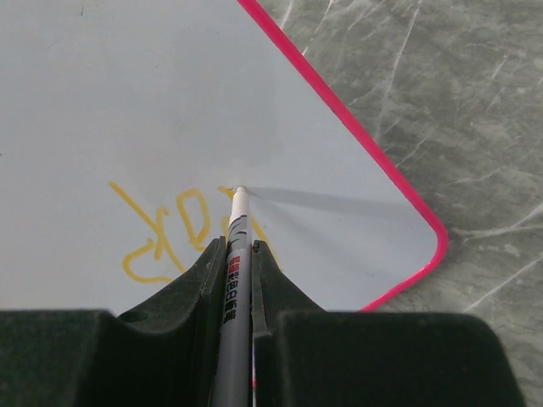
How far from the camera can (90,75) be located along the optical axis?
0.157 m

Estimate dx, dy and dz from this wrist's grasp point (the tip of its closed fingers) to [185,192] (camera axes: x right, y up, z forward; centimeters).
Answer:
(-3.2, 2.3, 3.9)

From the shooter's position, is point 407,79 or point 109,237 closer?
point 109,237

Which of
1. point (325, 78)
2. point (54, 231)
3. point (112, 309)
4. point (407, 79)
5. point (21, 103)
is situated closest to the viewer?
point (21, 103)

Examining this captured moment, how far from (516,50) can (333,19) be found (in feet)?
0.434

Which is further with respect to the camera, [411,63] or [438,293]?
[411,63]

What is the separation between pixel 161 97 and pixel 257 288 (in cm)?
10.8

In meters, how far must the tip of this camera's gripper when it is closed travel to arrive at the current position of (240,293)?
0.047

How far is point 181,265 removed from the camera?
0.210m

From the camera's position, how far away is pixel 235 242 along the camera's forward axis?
0.134m

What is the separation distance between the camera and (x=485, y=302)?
0.229 metres

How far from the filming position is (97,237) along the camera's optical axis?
197 millimetres

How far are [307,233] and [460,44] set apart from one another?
174mm

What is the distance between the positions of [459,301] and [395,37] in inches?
7.51

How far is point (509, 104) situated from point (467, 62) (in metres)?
0.040

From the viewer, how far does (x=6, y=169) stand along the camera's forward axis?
0.572 ft

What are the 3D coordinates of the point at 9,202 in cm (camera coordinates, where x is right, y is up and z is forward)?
(-13.5, 0.1, 18.3)

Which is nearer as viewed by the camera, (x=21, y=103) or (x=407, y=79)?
(x=21, y=103)

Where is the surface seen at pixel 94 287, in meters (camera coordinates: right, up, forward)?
(-0.105, -0.049, 0.212)

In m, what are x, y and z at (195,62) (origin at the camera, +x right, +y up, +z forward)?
(-0.033, 0.061, 0.157)

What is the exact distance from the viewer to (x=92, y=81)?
0.158 meters

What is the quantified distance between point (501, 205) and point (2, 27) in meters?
0.278

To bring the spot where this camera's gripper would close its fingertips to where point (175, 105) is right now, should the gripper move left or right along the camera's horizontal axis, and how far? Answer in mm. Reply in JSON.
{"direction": "left", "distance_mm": 31}

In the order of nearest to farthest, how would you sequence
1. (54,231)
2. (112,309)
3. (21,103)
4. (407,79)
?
1. (21,103)
2. (54,231)
3. (112,309)
4. (407,79)

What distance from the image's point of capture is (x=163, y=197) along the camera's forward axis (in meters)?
0.188

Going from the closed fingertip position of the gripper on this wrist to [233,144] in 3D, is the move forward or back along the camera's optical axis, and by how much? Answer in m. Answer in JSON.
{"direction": "forward", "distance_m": 0.027}

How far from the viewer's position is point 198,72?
0.158 metres
